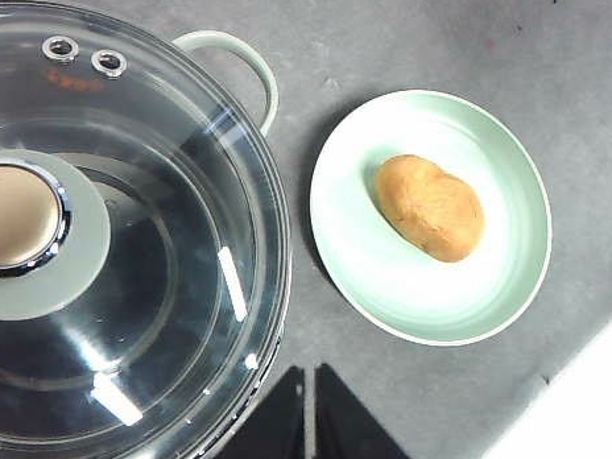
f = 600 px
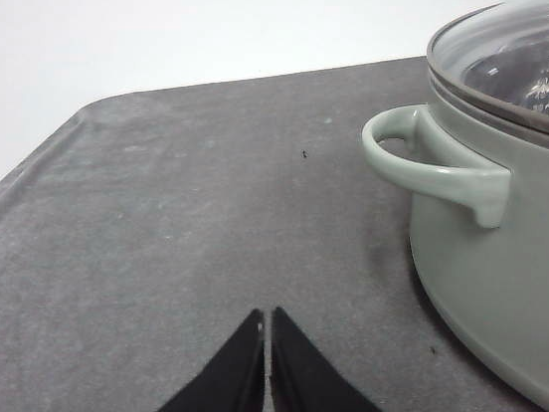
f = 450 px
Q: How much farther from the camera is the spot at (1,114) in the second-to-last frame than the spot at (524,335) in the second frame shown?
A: 163 millimetres
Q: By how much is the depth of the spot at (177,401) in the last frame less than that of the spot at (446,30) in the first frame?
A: 459 millimetres
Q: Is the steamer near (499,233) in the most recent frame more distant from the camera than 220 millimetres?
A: no
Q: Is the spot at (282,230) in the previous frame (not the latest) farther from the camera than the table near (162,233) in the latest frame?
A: no
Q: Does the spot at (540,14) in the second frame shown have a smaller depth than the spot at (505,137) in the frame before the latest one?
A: yes
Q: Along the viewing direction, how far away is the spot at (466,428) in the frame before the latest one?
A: 457 millimetres
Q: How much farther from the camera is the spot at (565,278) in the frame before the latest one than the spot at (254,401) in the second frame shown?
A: 415 millimetres
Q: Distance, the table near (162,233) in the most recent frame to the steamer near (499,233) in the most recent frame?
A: 285 millimetres
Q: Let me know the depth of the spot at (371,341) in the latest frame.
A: 264 millimetres
